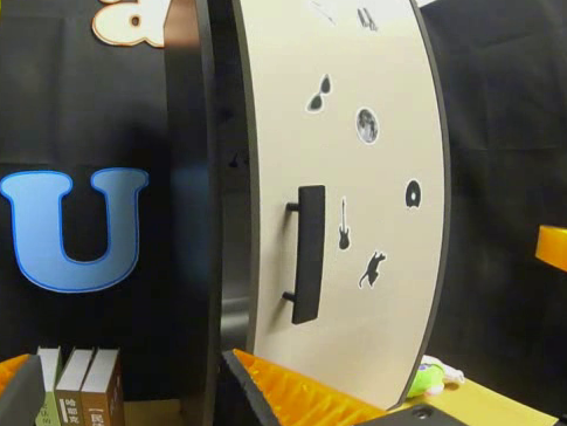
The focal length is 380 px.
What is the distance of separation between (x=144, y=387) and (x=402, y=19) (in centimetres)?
102.7

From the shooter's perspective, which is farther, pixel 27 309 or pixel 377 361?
pixel 27 309

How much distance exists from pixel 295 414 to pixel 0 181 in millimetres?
781

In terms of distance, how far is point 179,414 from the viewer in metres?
0.75

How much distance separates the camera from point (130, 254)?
76.8 centimetres

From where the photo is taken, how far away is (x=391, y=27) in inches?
18.96

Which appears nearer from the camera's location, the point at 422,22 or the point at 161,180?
the point at 422,22

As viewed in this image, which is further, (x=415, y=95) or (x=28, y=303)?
(x=28, y=303)

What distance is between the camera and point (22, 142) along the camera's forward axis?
2.052 ft

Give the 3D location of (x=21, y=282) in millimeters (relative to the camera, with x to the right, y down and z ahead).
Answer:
(-544, 188, 646)

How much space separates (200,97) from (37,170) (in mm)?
475

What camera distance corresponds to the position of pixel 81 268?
71.5 cm

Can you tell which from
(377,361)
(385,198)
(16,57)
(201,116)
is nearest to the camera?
(201,116)

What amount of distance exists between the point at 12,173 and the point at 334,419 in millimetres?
790

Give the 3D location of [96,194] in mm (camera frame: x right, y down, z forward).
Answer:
(-397, -42, 724)

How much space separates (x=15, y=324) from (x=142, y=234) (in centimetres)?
38.2

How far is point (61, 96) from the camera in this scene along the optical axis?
664mm

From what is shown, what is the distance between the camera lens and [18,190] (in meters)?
0.63

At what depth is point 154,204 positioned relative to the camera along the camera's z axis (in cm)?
78.7

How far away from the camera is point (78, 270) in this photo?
2.338ft

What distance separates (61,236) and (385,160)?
65.3 cm

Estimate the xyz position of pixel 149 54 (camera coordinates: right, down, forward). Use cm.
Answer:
(-28.9, -42.3, 76.0)

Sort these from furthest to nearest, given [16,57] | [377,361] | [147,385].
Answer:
[147,385] → [16,57] → [377,361]
